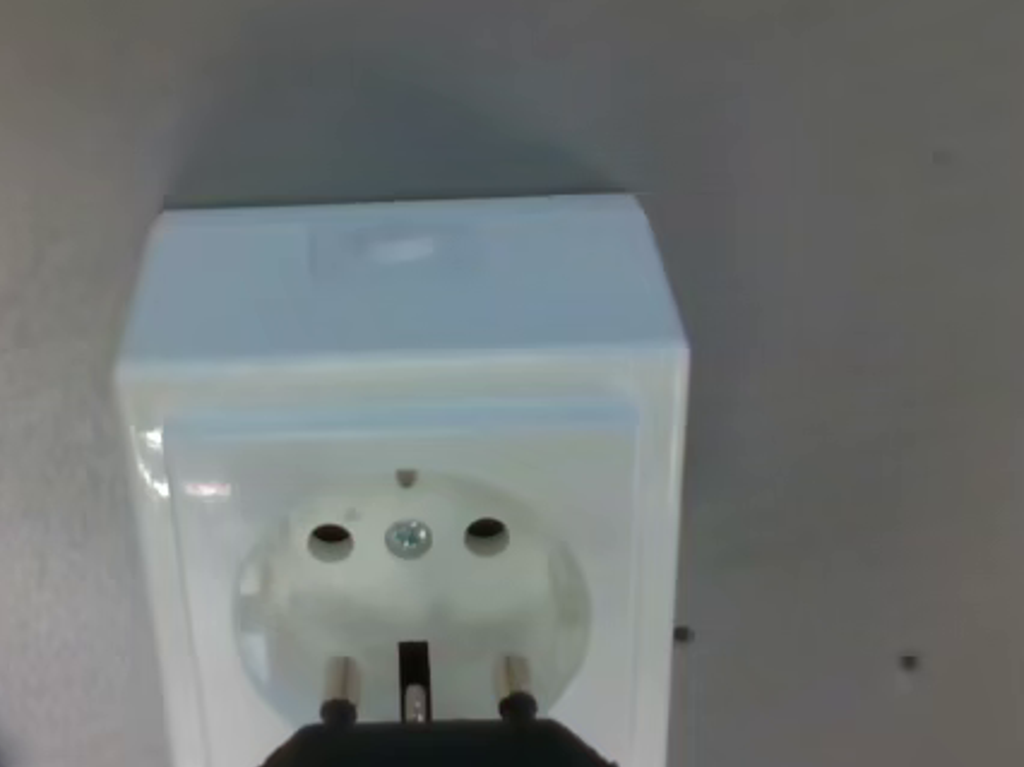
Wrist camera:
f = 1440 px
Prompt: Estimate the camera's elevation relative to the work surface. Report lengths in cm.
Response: 18

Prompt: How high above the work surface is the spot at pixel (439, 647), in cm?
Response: 3

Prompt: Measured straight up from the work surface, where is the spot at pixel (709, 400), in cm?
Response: 0

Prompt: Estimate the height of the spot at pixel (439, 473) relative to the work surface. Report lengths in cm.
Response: 5

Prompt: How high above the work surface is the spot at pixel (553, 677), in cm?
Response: 5

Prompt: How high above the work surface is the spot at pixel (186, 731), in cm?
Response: 5

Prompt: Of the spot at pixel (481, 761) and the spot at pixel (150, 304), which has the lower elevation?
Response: spot at pixel (150, 304)

